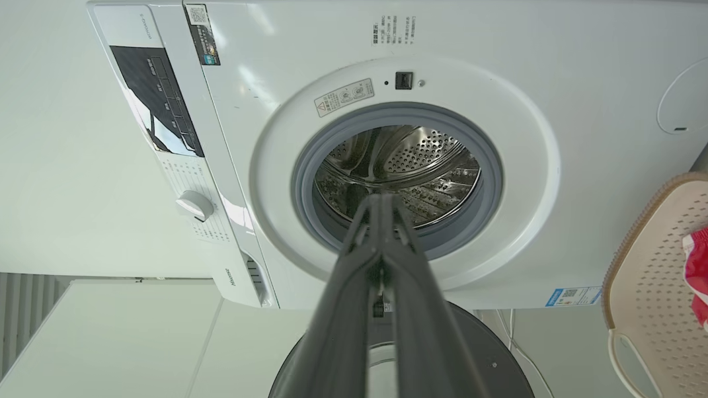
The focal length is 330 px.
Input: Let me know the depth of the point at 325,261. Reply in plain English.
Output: The point at 325,261 appears at a camera distance of 649mm.
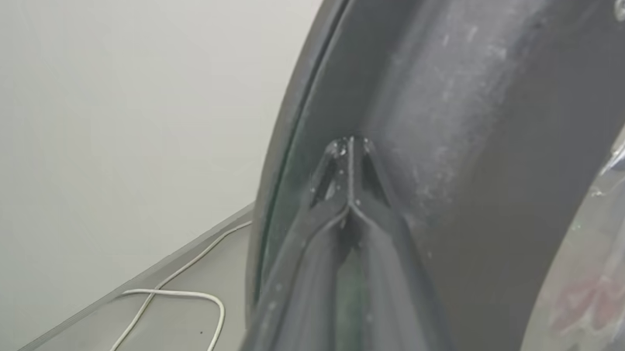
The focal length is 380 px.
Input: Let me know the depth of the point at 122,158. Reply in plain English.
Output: The point at 122,158 appears at a camera distance of 771mm.
